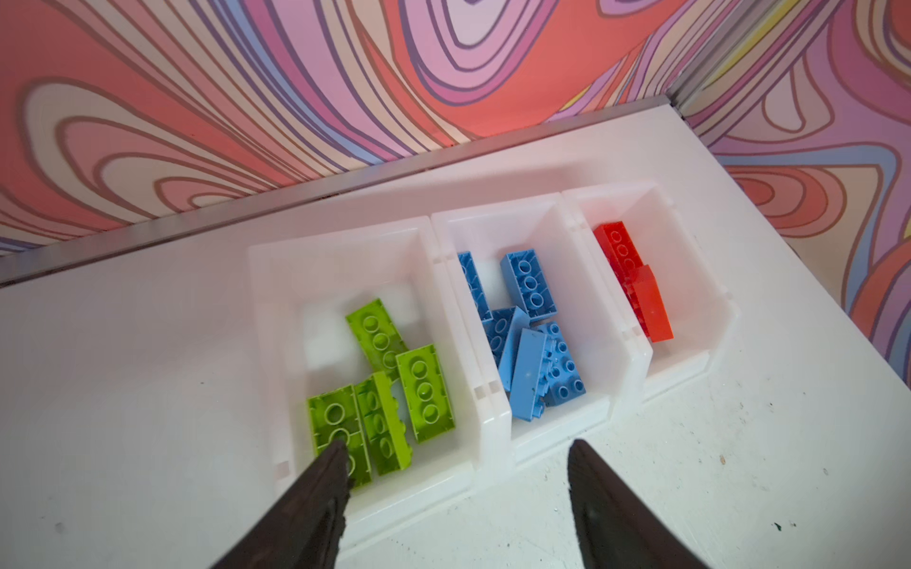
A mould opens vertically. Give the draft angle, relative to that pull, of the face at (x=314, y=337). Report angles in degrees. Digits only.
83
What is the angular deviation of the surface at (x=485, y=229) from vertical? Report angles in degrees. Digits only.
3
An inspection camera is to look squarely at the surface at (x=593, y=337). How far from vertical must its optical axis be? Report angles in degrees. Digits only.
88
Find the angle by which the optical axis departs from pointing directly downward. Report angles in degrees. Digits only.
27
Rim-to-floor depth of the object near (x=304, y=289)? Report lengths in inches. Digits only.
3.0
